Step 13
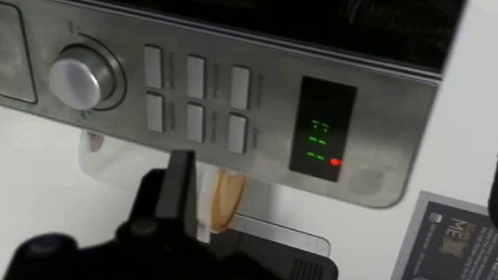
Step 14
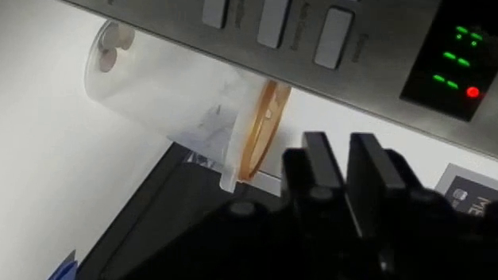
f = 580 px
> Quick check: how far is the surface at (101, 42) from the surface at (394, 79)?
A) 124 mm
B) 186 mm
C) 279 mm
C)
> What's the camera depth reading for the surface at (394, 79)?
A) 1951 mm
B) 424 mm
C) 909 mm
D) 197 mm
D)
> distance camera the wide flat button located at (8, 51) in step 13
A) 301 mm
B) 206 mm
A)
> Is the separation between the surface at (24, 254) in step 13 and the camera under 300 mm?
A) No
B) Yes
B)
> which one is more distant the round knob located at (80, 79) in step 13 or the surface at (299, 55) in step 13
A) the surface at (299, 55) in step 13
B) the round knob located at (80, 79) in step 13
B)
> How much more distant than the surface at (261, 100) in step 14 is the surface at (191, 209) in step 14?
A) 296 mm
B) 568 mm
A)
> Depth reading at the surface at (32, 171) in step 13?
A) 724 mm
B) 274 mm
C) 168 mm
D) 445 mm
D)
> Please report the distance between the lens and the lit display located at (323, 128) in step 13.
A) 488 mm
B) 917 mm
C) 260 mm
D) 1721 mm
C)
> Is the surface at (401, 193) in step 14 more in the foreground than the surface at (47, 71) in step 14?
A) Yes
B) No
A)
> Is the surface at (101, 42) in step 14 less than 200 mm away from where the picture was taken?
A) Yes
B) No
B)
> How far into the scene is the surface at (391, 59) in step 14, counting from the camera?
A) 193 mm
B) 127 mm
A)
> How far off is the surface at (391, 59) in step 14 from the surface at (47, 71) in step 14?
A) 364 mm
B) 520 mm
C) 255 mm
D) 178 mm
C)
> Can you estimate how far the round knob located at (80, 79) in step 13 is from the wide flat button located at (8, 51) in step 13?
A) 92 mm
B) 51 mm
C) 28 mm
B)
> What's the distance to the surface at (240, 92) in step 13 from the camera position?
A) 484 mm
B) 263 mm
B)
